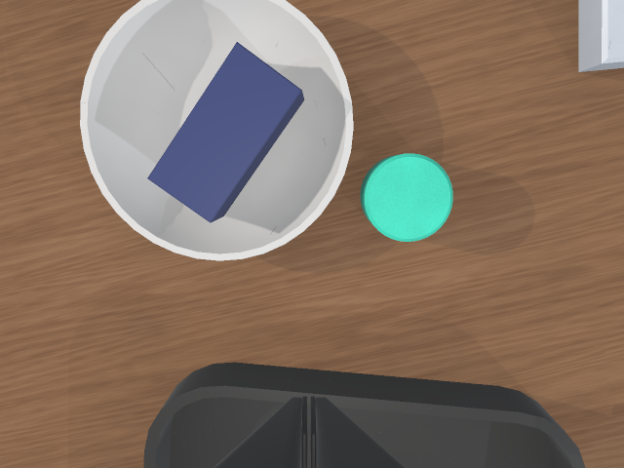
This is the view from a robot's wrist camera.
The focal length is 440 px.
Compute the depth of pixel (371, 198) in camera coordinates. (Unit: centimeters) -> Estimated at 18.3 cm.
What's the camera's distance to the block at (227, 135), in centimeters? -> 17.0 cm, roughly.
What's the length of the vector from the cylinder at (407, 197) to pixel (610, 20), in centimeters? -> It's about 10.5 cm.
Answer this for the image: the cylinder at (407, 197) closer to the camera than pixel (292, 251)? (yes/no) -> yes
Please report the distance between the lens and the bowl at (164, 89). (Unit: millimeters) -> It's 196 mm away.
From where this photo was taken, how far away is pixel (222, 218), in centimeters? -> Roughly 20.0 cm.
